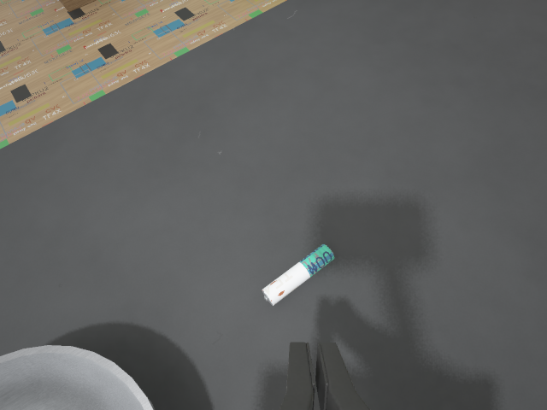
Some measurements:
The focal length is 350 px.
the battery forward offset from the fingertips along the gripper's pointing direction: 0.076 m.
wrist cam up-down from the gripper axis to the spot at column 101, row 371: Down by 0.037 m.
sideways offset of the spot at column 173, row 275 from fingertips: Left by 0.071 m.
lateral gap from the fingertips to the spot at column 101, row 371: Left by 0.090 m.
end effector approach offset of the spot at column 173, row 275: 0.091 m.
